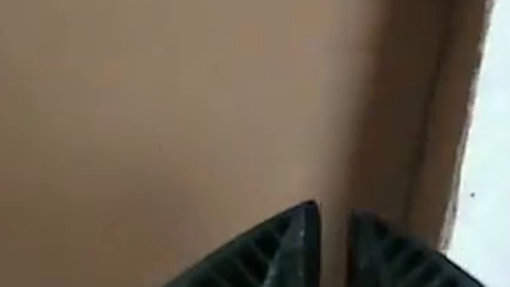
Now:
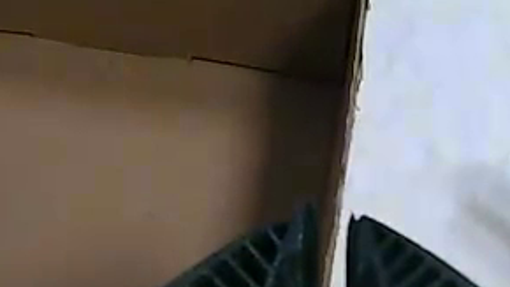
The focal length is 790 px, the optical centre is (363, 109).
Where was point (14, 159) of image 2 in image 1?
[145, 0]
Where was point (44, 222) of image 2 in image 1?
[175, 66]
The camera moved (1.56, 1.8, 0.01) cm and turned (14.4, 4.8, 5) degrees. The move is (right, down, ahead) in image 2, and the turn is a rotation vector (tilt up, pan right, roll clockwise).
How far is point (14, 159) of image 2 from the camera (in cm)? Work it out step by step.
In image 1: (145, 0)
Lens distortion: small
Corrected for the turn = (145, 0) rotated by (-14.4, -4.8, -5) degrees = (71, 222)
Shift in y = 222 - 159 = 63 px
Pixels from centre = 222 - 109 = 113 px
Depth = (focal length * move down - pixels from centre * move ahead) / shift = (790 * 1.8 - 113 * 0.01) / 63 = (1422 - 1.13) / 63 = 1420.87 / 63 = 22.6 cm
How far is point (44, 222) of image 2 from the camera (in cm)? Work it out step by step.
In image 1: (175, 66)
Lens distortion: small
Corrected for the turn = (175, 66) rotated by (-14.4, -4.8, -5) degrees = (104, 288)
Shift in y = 288 - 222 = 66 px
Pixels from centre = 288 - 109 = 179 px
Depth = (focal length * move down - pixels from centre * move ahead) / shift = (790 * 1.8 - 179 * 0.01) / 66 = (1422 - 1.79) / 66 = 1420.21 / 66 = 21.5 cm
